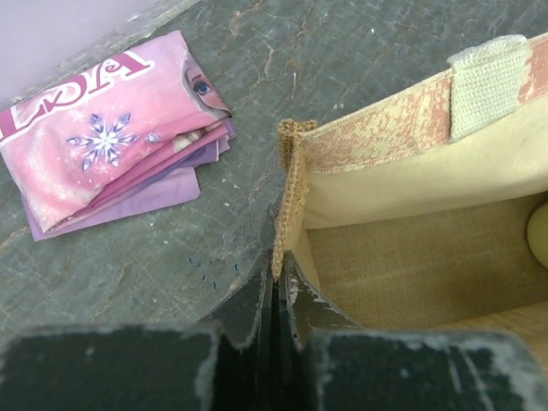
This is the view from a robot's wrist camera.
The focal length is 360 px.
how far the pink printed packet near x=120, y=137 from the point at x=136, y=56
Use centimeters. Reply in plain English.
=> Measured in 3D, the distance from the pink printed packet near x=120, y=137 to the point at x=136, y=56 is 9.6 centimeters.
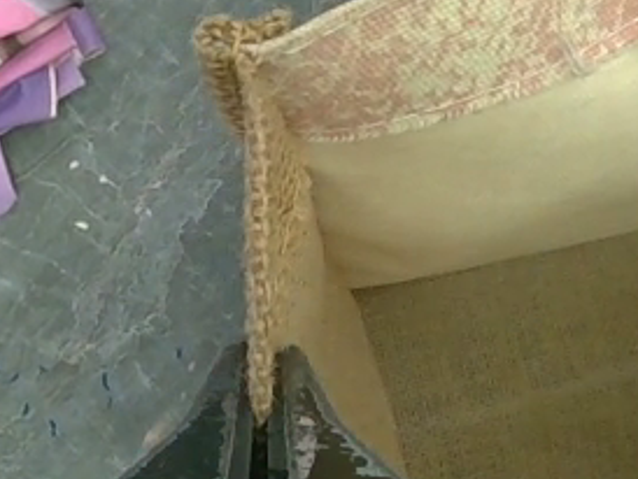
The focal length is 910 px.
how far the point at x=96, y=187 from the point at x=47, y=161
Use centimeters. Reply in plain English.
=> Measured in 3D, the distance from the point at x=96, y=187 to the point at x=47, y=161 is 2.4 centimeters.
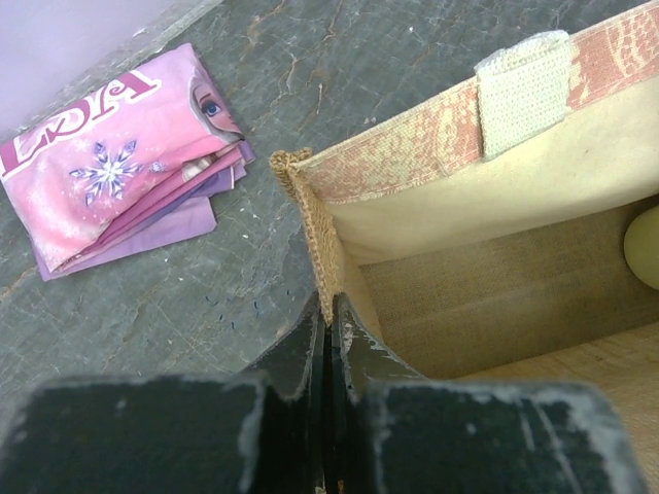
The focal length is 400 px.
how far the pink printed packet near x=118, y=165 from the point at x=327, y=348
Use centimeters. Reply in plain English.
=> Measured in 3D, the distance from the pink printed packet near x=118, y=165 to the point at x=327, y=348 is 34.3 centimeters.
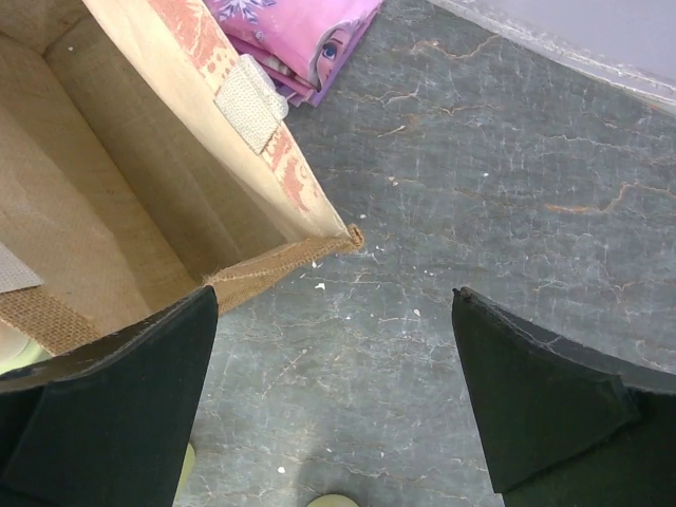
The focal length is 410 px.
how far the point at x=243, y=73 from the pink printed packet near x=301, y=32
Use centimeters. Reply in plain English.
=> Measured in 3D, the distance from the point at x=243, y=73 to the pink printed packet near x=301, y=32 is 25.2 centimeters.
